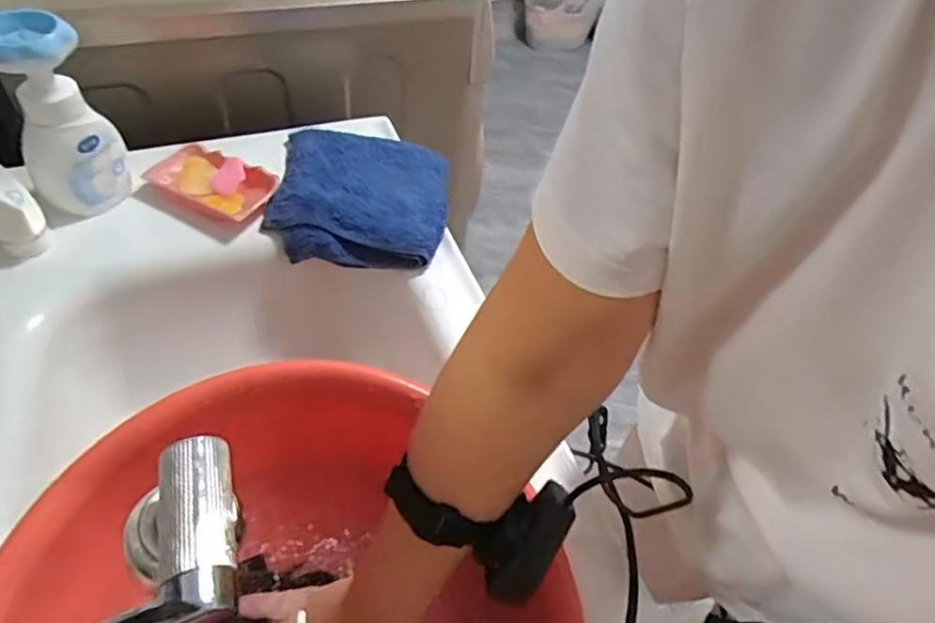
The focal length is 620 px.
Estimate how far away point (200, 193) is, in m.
0.648
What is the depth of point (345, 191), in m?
0.662
